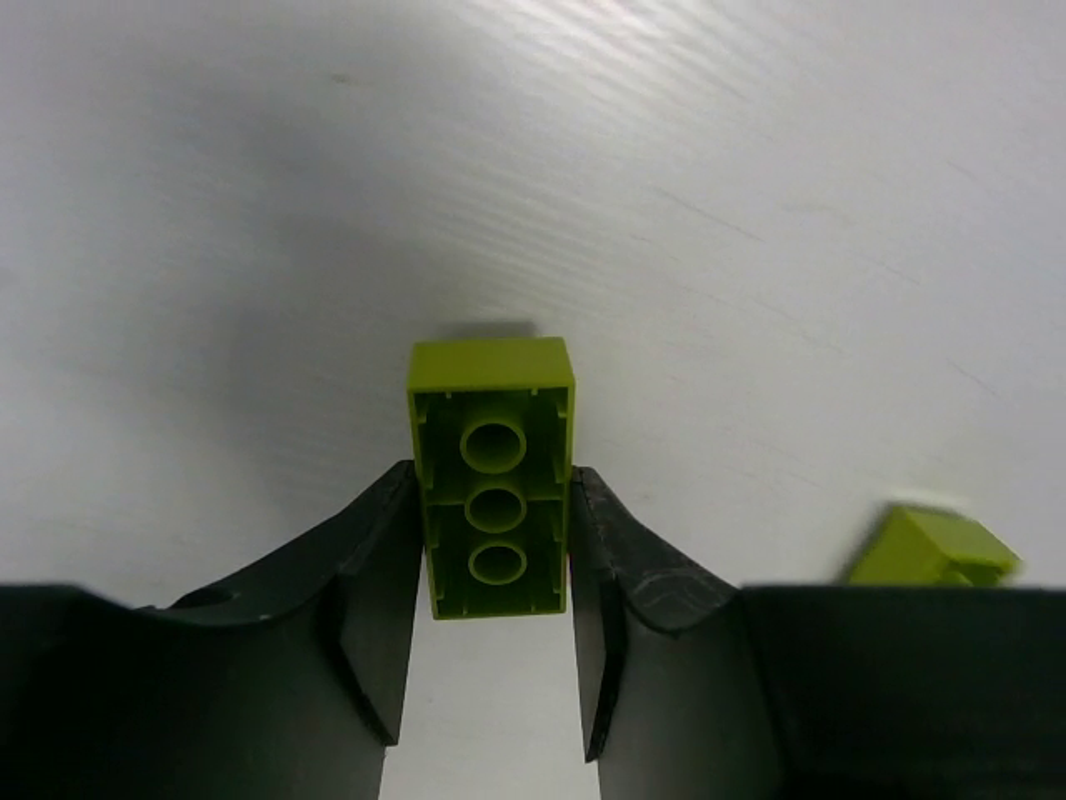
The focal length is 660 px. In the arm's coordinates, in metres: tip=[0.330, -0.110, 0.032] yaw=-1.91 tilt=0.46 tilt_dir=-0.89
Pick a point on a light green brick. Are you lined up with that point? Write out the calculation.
Light green brick: pixel (492, 400)
Spot straight below the gripper: (497, 479)
Offset right in the image ≈ -0.003 m
Offset up in the image ≈ 0.026 m
Image right, in the arm's axes = (cos(yaw), sin(yaw)) = (cos(-1.91), sin(-1.91)) = (-0.333, -0.943)
Image up, in the arm's axes = (-sin(yaw), cos(yaw)) = (0.943, -0.333)
Move = offset right × image right + offset up × image up = -0.003 × (-0.333, -0.943) + 0.026 × (0.943, -0.333) = (0.026, -0.006) m
Target = tip + move = (0.330, -0.110) + (0.026, -0.006) = (0.356, -0.116) m
Distance to move = √(0.026² + (-0.006)²) = 0.027 m
Lined up (within 0.02 m)? 0.027 ≥ 0.02, so no
